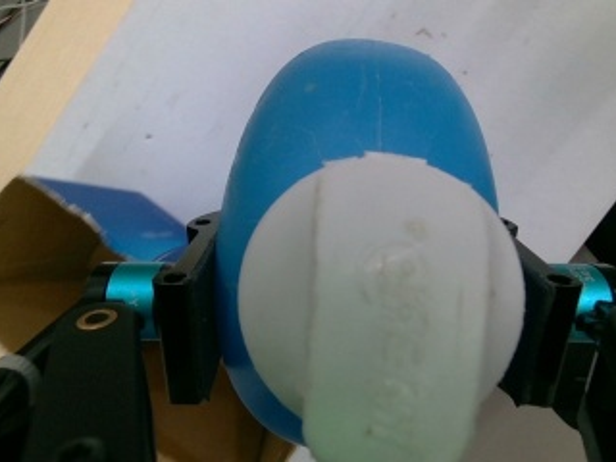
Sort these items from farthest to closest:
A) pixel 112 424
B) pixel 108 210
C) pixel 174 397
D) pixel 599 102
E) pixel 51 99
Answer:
pixel 51 99
pixel 599 102
pixel 108 210
pixel 174 397
pixel 112 424

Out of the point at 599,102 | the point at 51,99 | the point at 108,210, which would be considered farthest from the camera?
the point at 51,99

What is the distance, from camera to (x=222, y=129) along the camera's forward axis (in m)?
0.42

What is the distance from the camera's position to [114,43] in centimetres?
42.5

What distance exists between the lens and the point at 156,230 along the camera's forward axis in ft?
1.14

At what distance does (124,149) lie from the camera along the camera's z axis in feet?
1.40

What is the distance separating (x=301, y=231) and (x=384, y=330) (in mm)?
18

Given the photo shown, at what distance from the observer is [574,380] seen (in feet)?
0.26

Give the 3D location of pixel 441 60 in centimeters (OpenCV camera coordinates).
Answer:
(12.9, -16.4, 40.0)

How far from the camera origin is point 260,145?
8.3 cm

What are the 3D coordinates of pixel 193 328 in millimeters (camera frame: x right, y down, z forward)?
(-22, 18, 79)

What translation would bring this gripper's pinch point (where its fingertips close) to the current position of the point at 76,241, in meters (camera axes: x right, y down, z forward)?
(-0.226, 0.004, 0.273)

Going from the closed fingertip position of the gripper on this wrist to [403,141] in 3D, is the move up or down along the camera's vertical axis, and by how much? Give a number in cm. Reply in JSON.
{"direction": "up", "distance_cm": 2.3}

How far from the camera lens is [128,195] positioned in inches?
15.39

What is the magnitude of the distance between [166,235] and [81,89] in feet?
0.68

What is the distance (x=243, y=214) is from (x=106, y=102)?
41.6 cm

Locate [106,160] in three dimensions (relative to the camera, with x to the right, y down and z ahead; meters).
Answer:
(-0.208, -0.073, 0.429)

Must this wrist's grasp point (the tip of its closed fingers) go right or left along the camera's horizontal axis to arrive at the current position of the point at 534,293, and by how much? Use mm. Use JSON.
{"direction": "right", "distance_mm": 32}

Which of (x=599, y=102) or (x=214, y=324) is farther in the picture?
(x=599, y=102)

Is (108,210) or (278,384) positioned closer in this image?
(278,384)

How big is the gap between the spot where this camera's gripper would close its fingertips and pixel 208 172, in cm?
33.4

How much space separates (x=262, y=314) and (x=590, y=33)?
468mm

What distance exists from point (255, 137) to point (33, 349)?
0.182 ft

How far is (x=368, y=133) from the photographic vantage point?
0.08m

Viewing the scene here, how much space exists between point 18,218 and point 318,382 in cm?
32.2

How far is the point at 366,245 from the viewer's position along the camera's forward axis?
0.06m
